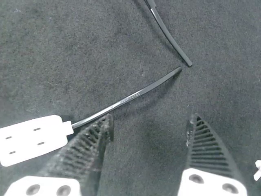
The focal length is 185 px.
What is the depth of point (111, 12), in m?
0.196
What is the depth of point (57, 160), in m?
0.092
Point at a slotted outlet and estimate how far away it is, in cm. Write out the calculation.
Location: (33, 139)
Edges: (29, 120), (39, 155)
Size in the image = √((39 − 29)² + (155 − 120)²) = 36 px
Actual size ≈ 3.0 cm
Distance = focal length × actual size ÷ size in the image = 185 × 3.0 ÷ 36 = 15.4 cm
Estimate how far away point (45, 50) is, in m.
0.181
